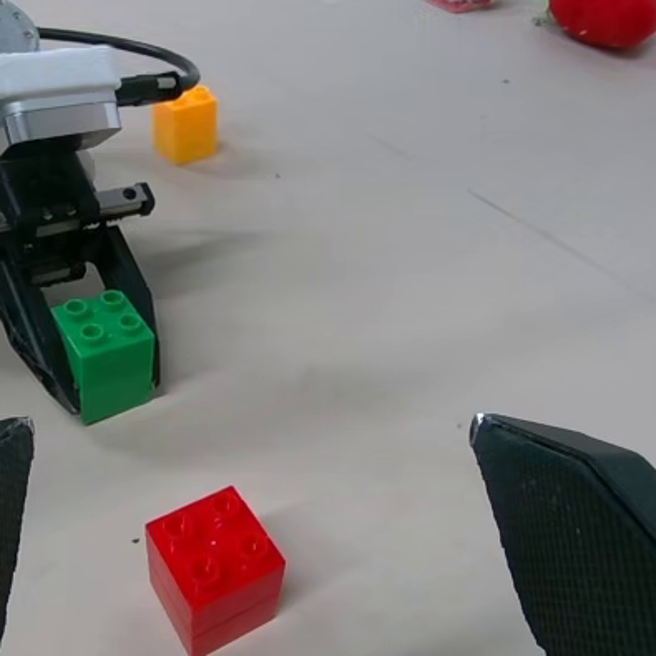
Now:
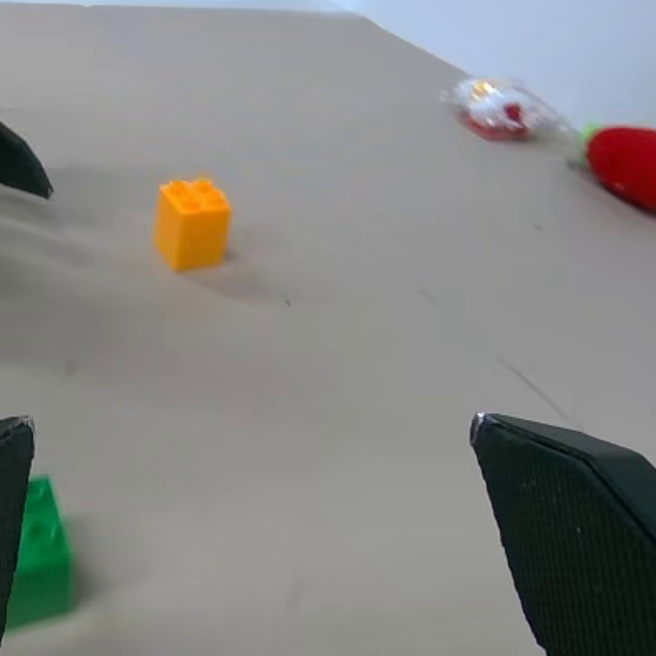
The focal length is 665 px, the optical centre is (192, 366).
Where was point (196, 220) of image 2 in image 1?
[186, 116]
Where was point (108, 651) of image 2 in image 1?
[165, 436]
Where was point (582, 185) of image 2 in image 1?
[547, 38]
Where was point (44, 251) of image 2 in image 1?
hidden
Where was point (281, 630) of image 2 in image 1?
[298, 405]
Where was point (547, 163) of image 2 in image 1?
[512, 25]
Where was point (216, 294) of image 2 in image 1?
[214, 179]
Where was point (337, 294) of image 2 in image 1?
[321, 164]
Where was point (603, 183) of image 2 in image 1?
[567, 32]
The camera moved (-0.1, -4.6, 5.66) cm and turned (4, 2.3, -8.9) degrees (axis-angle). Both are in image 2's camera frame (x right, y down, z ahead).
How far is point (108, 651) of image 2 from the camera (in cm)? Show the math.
Match in image 1: (165, 436)
Lens distortion: small
With the camera's turn undone = (165, 436) rotated by (-4, -2.3, 8.9) degrees = (124, 476)
Shift in y = 476 - 651 = -175 px
Pixels from centre = 476 - 366 = 110 px
Depth = (focal length · move down - pixels from centre · move ahead) / shift = (665 · (-4.6) - 110 · 5.66) / (-175) = (-3059 - 622.6) / (-175) = -3681.6 / (-175) = 21.0 cm
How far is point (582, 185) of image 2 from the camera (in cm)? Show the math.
Match in image 1: (547, 38)
Lens distortion: small
With the camera's turn undone = (547, 38) rotated by (-4, -2.3, 8.9) degrees = (545, 153)
Shift in x = 545 - 582 = -37 px
Pixels from centre = 545 - 192 = 353 px
Depth = (focal length · move right - pixels from centre · move ahead) / shift = (665 · (-0.1) - 353 · 5.66) / (-37) = (-66.5 - 1997.98) / (-37) = -2064.48 / (-37) = 55.8 cm
